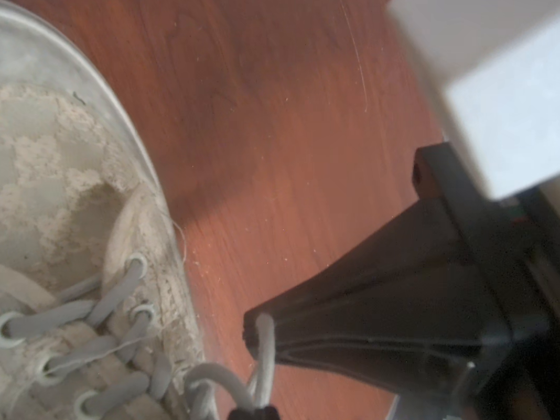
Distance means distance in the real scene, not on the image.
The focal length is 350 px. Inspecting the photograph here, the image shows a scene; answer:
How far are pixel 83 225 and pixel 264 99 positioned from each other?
0.167m

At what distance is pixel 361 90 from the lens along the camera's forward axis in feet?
1.213

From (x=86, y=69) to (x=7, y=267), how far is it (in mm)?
66

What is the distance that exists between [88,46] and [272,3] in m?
0.154

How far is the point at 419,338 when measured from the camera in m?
0.103

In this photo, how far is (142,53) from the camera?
0.590 ft

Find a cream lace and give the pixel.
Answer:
(223, 378)

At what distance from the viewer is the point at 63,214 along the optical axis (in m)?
0.109

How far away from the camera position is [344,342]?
4.60 inches

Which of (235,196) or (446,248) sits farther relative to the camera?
(235,196)

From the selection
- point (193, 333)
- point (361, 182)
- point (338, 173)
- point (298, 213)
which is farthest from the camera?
point (361, 182)

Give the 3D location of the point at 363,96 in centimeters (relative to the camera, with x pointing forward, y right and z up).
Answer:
(37.1, 8.3, 10.8)

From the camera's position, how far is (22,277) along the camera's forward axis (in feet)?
0.310

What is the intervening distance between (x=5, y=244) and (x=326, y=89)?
0.898ft

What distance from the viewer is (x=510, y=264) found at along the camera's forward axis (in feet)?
0.335

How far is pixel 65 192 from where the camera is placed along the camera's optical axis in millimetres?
110

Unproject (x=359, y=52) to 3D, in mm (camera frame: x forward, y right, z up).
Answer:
(373, 81, 151)

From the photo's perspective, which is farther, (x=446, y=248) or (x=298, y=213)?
(x=298, y=213)
